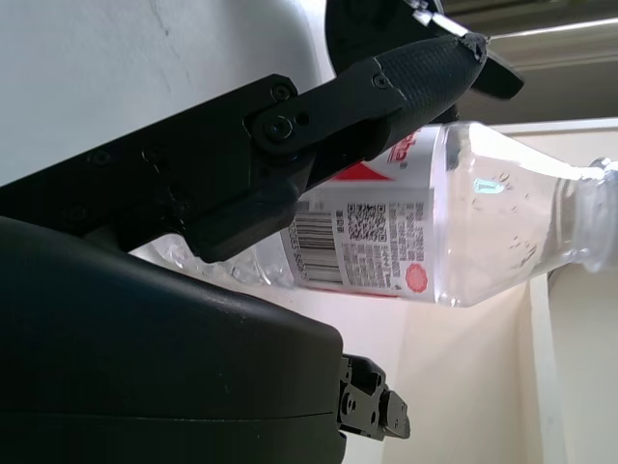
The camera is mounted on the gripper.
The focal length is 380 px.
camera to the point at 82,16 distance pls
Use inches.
Roughly 4.6 inches.
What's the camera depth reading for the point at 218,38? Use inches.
Roughly 7.0 inches.
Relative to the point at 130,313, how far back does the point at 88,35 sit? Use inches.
Roughly 2.6 inches.
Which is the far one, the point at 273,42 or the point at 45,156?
The point at 273,42.
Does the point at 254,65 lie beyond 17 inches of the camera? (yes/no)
No.
